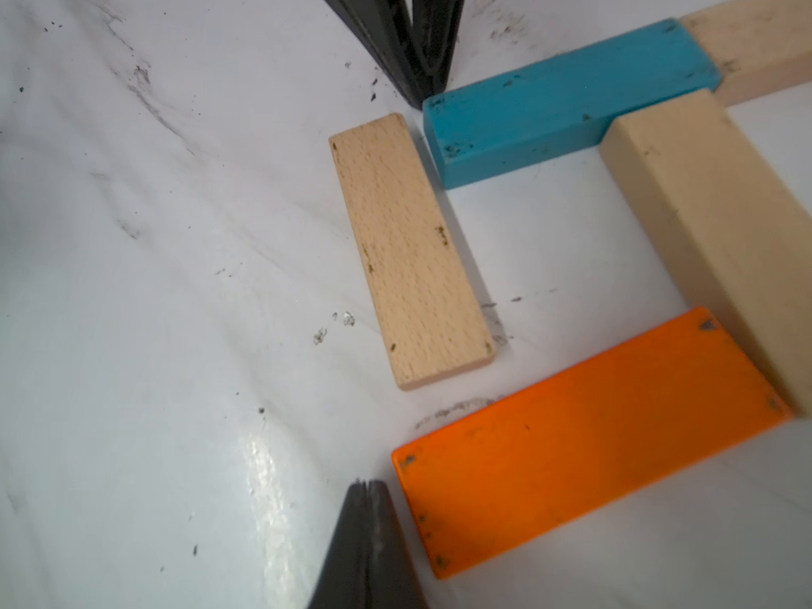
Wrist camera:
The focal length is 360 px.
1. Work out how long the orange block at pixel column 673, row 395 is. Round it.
It measures roughly 9 cm.
